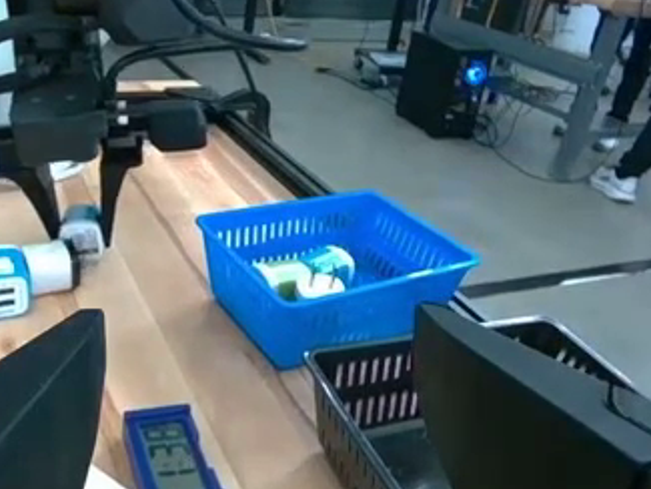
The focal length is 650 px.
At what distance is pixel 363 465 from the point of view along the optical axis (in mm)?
290

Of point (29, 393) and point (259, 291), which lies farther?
point (259, 291)

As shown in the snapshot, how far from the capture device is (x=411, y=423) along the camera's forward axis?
0.363 meters

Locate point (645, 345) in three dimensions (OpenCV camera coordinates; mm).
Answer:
(974, 312, 2215)

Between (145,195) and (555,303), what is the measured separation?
2018mm

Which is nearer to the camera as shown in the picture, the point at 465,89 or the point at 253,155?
the point at 253,155

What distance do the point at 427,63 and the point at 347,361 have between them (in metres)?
3.527

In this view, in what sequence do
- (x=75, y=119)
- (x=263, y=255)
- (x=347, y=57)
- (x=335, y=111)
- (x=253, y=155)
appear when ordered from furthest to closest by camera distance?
(x=347, y=57)
(x=335, y=111)
(x=253, y=155)
(x=263, y=255)
(x=75, y=119)

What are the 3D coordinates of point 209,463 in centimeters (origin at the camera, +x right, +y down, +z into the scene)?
(-5.5, 10.3, 30.4)

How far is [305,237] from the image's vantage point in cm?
48.3

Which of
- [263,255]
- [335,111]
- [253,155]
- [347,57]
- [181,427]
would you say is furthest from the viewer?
[347,57]

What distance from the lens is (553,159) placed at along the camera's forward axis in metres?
3.685

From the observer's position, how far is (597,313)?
234.7 centimetres

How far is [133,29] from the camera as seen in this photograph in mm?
334

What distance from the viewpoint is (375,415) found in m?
0.353

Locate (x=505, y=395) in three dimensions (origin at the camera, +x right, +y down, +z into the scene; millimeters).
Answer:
(21, 18, 83)

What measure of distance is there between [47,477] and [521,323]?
0.343 metres

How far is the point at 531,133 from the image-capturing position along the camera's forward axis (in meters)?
4.007

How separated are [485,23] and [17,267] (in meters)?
3.967

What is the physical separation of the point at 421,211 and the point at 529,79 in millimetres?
1576

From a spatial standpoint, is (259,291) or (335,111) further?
(335,111)

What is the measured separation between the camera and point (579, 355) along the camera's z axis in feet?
1.222

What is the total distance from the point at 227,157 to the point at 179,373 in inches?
13.93
